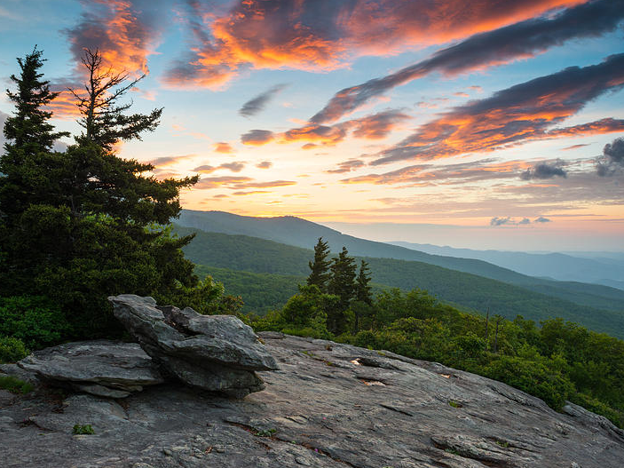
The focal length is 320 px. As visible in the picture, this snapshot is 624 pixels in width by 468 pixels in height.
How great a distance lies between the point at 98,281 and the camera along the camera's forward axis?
19.1m

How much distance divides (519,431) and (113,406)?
18592 mm

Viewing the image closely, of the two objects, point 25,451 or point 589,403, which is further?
point 589,403

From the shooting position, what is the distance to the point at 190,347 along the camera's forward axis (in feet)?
38.1

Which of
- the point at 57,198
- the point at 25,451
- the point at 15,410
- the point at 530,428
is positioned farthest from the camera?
the point at 57,198

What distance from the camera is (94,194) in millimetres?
23948

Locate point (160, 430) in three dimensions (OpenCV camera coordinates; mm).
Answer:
(-4613, 6023, 10122)

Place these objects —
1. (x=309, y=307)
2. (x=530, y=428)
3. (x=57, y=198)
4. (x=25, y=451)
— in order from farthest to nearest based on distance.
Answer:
(x=309, y=307) → (x=57, y=198) → (x=530, y=428) → (x=25, y=451)

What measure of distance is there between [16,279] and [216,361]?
56.1ft

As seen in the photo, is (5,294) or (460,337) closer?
(5,294)

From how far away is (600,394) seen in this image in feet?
148

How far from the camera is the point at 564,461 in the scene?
45.4ft

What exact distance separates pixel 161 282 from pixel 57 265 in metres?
6.00

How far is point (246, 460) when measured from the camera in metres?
9.14

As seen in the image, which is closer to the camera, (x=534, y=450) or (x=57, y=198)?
(x=534, y=450)

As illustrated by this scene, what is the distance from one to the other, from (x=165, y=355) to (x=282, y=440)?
5392 mm

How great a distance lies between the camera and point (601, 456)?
16.4 meters

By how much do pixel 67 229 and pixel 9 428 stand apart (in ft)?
45.4

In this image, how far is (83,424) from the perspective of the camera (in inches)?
384

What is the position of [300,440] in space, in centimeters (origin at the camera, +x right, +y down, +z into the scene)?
(-35, 689, 1082)

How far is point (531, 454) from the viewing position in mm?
13718

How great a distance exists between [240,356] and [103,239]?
14.7 m

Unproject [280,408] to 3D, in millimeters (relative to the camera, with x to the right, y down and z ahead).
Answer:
(-1232, 6971, 12952)
